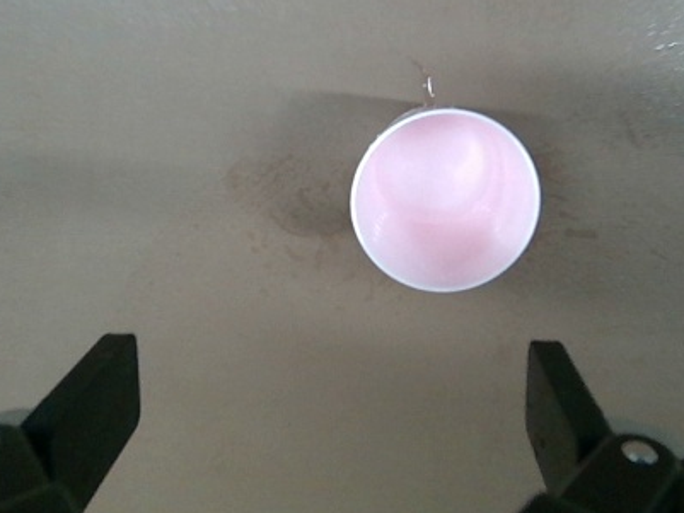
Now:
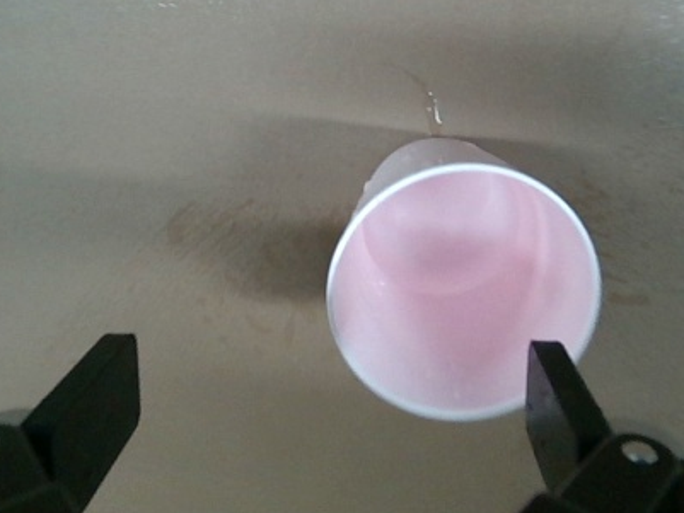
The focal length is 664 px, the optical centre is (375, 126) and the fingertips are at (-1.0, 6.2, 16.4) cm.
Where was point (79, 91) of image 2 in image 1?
[162, 73]
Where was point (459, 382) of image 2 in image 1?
[444, 272]
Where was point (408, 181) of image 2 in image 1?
[405, 122]
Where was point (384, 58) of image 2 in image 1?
[391, 46]
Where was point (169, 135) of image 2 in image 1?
[228, 106]
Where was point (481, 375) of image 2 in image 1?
[460, 268]
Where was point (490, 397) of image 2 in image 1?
[466, 280]
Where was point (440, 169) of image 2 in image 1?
[430, 112]
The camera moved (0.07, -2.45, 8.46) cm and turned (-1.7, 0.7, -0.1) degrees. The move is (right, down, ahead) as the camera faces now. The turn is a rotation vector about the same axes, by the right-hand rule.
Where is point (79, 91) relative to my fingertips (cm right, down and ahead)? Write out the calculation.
In image 1: (162, 73)
Lens distortion: small
With the camera's turn undone = (162, 73) rotated by (1.7, -0.7, 0.1) degrees = (153, 52)
Parallax in x = 153 - 79 = 74 px
Pixels from centre = 153 - 375 = -222 px
Depth = (focal length × move right - pixels from centre × move ahead) / parallax = (664 × 0.07 - (-222) × 8.46) / 74 = (46.48 - (-1878.12)) / 74 = 1924.6 / 74 = 26.0 cm
Right of the camera = (x - centre x) × depth / focal length = (79 - 375) × 26.0 / 664 = -11.6 cm
Down from the camera = (y - centre y) × depth / focal length = (91 - 126) × 26.0 / 664 = -1.4 cm
From the fingertips = (right, down, depth) - fingertips = (-11.6, -1.4, 26.0) - (-1.0, 6.2, 16.4) = (-10.6, -7.6, 9.6) cm
Would closing now pinch that exact spot? no
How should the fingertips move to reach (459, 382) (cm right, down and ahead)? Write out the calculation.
In image 1: (444, 272)
Lens distortion: small
With the camera's turn undone = (444, 272) rotated by (1.7, -0.7, 0.1) degrees = (435, 251)
Parallax in y = 251 - 382 = -131 px
Pixels from centre = 251 - 126 = 125 px
Depth = (focal length × move down - pixels from centre × move ahead) / parallax = (664 × (-2.45) - 125 × 8.46) / (-131) = (-1626.8 - 1057.5) / (-131) = -2684.3 / (-131) = 20.5 cm
Right of the camera = (x - centre x) × depth / focal length = (459 - 375) × 20.5 / 664 = 2.6 cm
Down from the camera = (y - centre y) × depth / focal length = (382 - 126) × 20.5 / 664 = 7.9 cm
From the fingertips = (right, down, depth) - fingertips = (2.6, 7.9, 20.5) - (-1.0, 6.2, 16.4) = (3.6, 1.7, 4.1) cm
Would closing now pinch that exact spot? no
